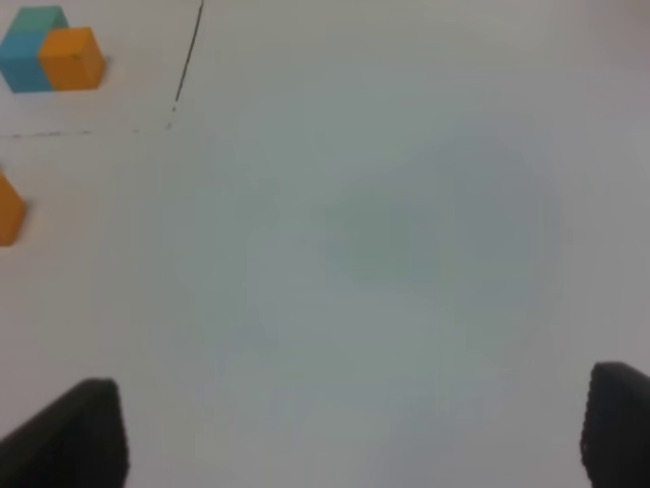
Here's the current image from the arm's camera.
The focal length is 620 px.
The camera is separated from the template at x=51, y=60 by 53.9 cm.
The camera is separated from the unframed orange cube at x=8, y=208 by 45.0 cm.
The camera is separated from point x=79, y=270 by 43.7 cm.
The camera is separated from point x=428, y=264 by 43.5 cm.
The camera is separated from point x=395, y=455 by 35.1 cm.
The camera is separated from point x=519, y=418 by 36.3 cm.
